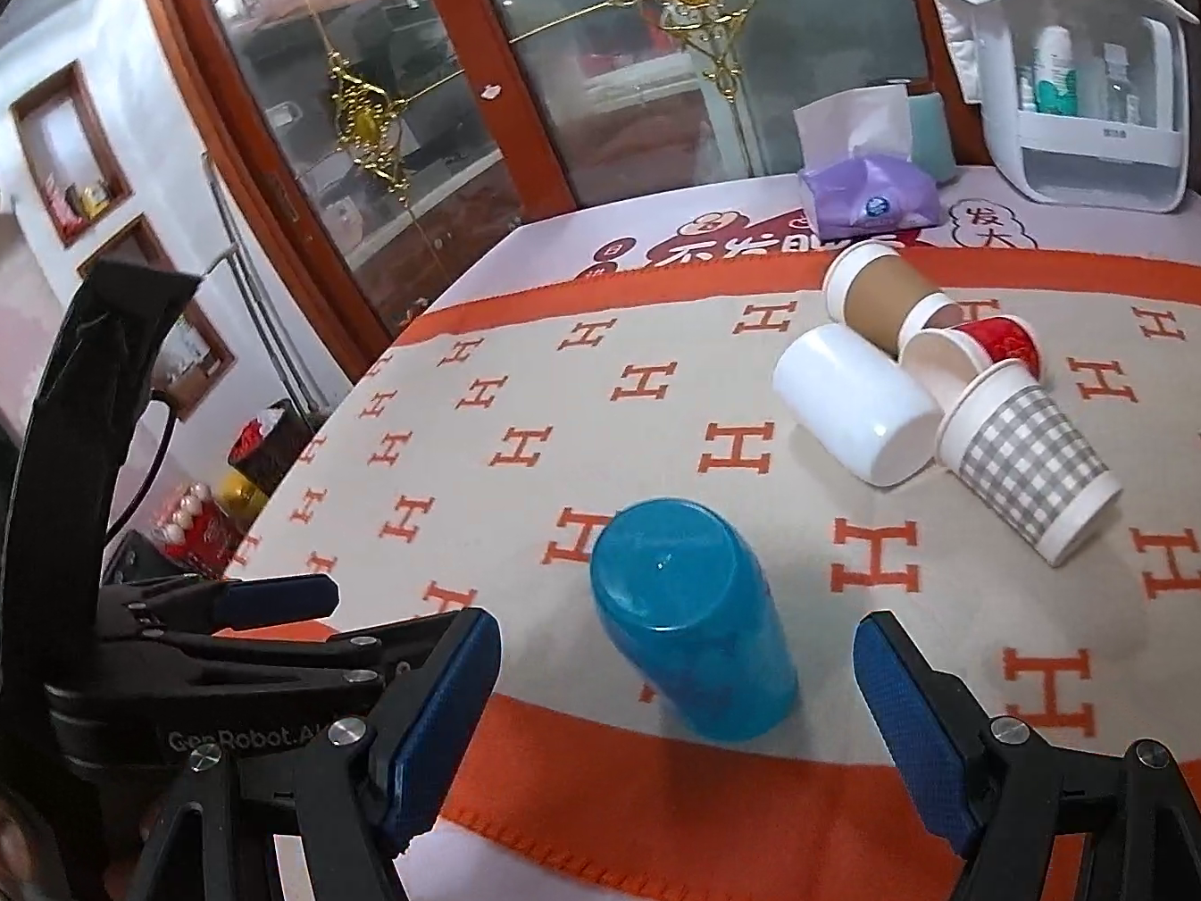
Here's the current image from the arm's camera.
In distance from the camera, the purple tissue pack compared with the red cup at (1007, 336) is farther.
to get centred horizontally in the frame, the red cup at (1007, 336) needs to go left.
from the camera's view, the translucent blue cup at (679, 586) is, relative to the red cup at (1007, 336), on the left.
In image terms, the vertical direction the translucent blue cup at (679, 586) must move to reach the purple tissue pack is up.
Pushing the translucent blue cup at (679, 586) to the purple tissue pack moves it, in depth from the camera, farther
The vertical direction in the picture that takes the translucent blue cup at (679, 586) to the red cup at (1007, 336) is up.
